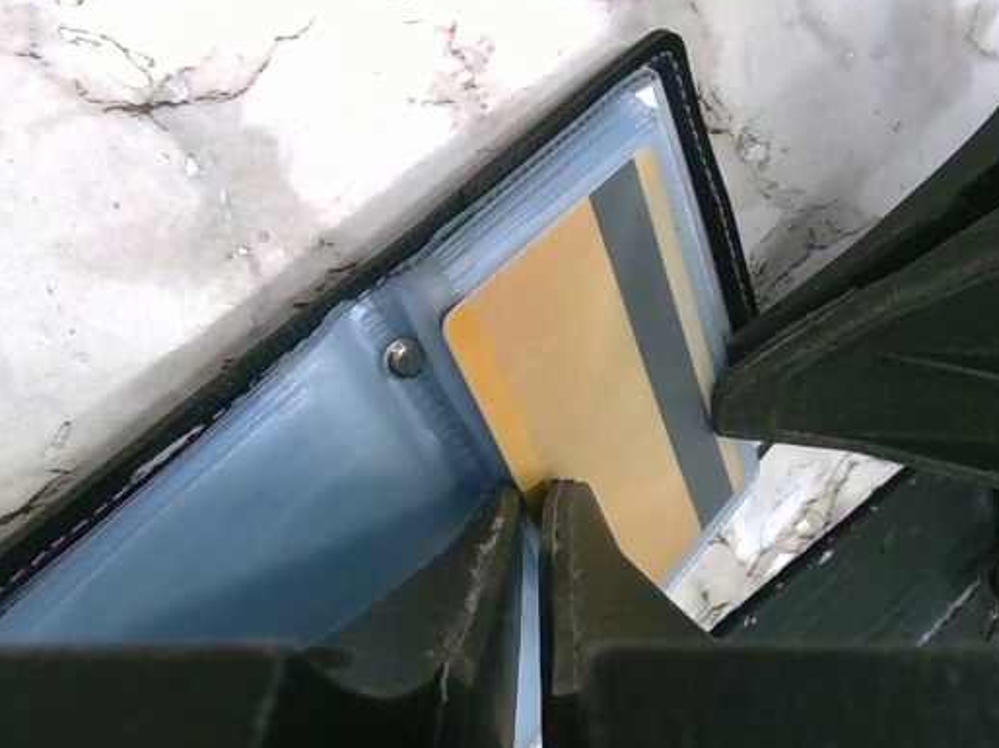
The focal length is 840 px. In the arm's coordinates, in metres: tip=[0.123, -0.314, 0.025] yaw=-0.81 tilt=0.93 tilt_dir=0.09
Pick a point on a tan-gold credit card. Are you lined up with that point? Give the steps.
Tan-gold credit card: pixel (585, 374)
Spot straight below the gripper: (493, 481)
Error right in the picture ≈ 0.013 m
Error up in the picture ≈ 0.021 m
Picture right, in the arm's axes = (cos(yaw), sin(yaw)) = (cos(-0.81), sin(-0.81)) = (0.689, -0.724)
Picture up, in the arm's axes = (-sin(yaw), cos(yaw)) = (0.724, 0.689)
Move = error right × picture right + error up × picture up = 0.013 × (0.689, -0.724) + 0.021 × (0.724, 0.689) = (0.024, 0.005) m
Target = tip + move = (0.123, -0.314) + (0.024, 0.005) = (0.147, -0.309) m
Length of the move = √(0.024² + 0.005²) = 0.025 m
Lined up (within 0.02 m)? 0.025 ≥ 0.02, so no
